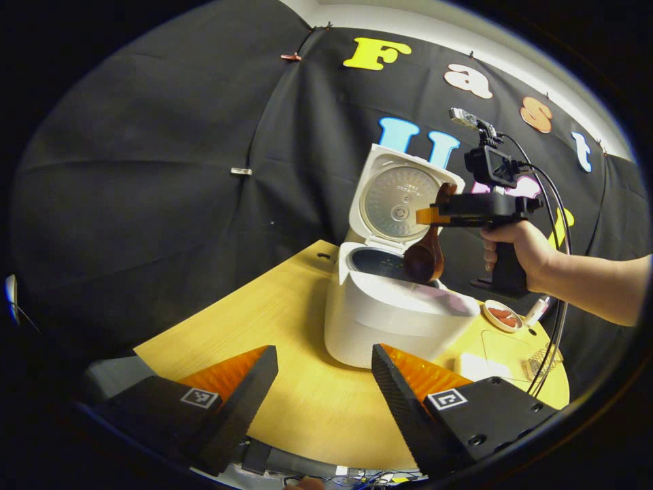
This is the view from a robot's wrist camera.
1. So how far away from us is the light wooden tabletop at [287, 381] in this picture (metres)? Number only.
0.264
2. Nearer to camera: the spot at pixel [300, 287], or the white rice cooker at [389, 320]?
white rice cooker at [389, 320]
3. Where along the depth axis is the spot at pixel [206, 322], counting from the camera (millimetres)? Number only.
327
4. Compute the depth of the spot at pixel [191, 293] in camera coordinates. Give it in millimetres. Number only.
821
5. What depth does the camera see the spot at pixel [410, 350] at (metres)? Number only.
0.283
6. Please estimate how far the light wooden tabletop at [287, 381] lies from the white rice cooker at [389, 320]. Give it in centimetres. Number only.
18.7
